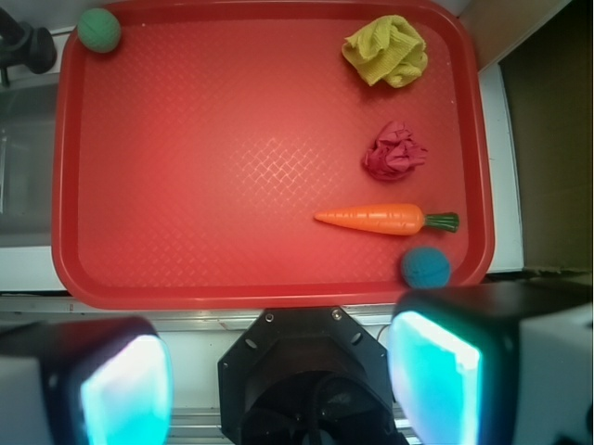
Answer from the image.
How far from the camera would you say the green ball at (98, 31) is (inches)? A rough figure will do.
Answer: That's 11 in.
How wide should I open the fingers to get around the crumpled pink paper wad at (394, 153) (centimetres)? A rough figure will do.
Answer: Best guess: 5 cm.
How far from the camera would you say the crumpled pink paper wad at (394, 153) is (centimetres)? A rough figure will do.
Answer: It's 26 cm away.
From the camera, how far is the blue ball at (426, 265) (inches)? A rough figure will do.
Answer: It's about 10 in away.
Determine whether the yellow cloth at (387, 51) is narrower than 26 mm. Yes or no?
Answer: No
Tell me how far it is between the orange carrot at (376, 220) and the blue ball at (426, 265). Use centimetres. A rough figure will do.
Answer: About 6 cm apart.
